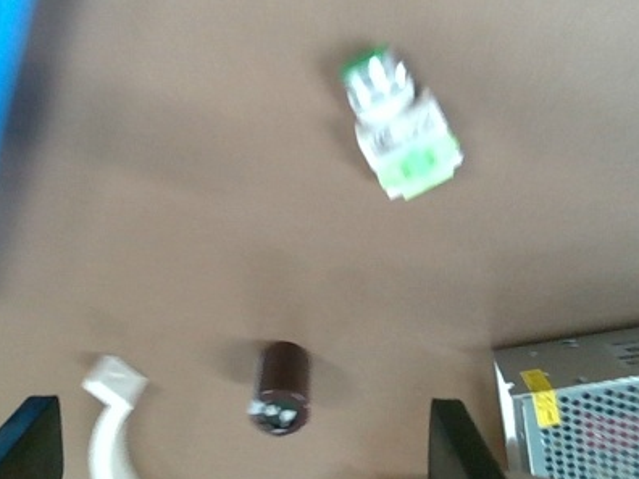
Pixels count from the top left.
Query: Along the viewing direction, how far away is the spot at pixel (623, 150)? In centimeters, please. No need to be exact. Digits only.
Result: 30
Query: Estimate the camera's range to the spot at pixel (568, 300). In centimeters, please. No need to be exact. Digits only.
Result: 33
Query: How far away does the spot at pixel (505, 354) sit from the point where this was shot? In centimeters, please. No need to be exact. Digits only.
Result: 34
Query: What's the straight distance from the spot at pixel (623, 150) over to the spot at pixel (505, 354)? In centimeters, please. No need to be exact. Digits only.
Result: 12
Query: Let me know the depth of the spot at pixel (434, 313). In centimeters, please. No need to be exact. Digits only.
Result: 34
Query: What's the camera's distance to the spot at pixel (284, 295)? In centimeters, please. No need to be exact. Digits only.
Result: 33
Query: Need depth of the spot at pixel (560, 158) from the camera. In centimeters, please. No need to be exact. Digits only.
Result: 30
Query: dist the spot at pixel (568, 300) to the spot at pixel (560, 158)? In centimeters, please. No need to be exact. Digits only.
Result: 8
